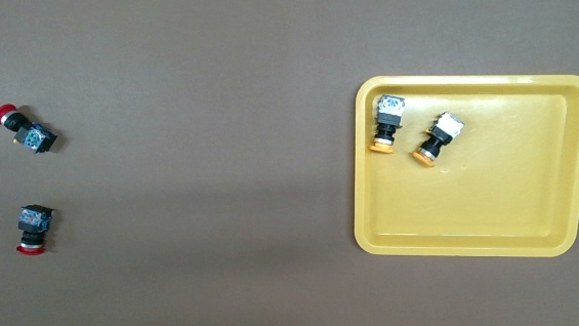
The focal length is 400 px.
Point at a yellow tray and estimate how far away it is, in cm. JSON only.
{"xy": [493, 200], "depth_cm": 61.4}
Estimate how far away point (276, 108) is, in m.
0.602
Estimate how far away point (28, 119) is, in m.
0.622
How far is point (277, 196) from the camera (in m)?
0.632
